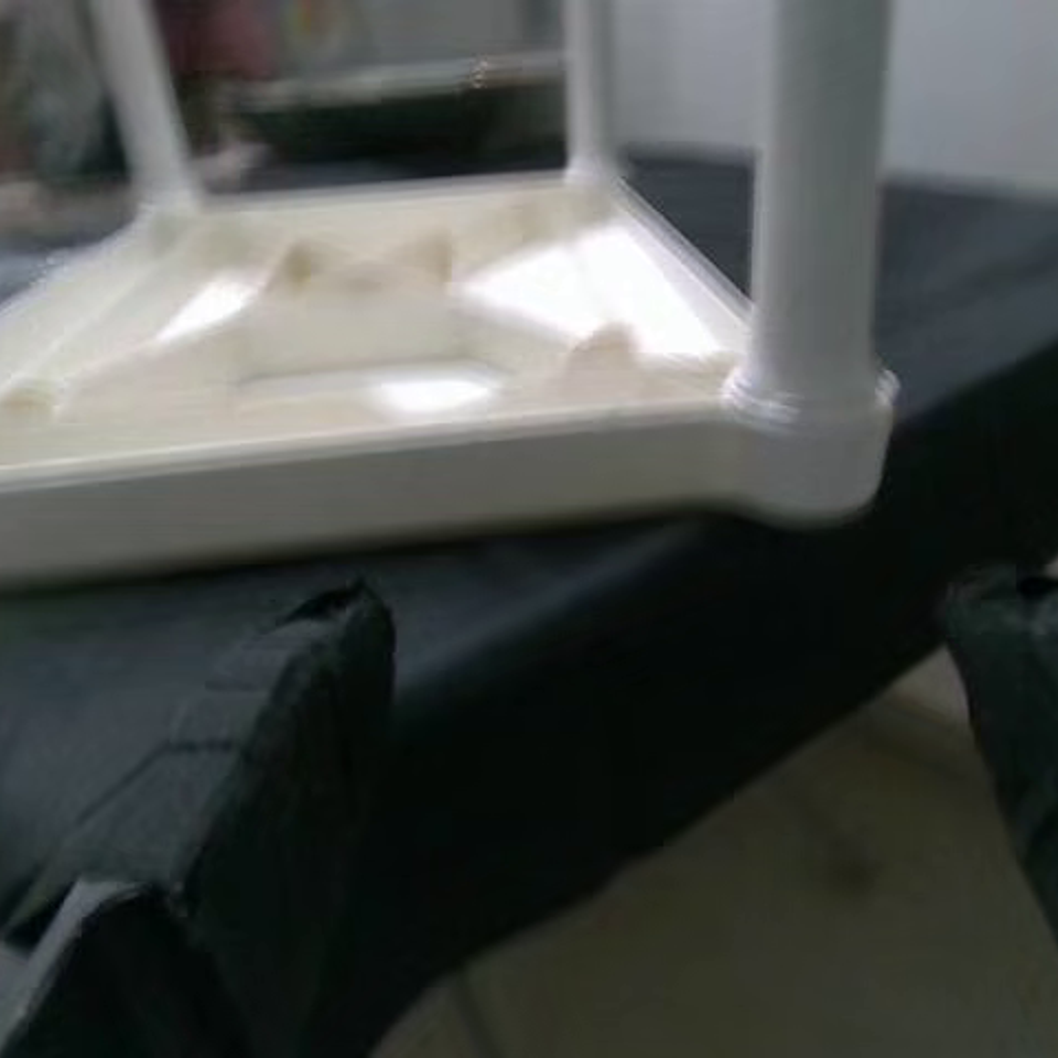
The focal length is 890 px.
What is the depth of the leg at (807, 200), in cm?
22.2
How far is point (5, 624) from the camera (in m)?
0.24
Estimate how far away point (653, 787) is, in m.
0.26
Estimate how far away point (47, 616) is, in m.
0.24
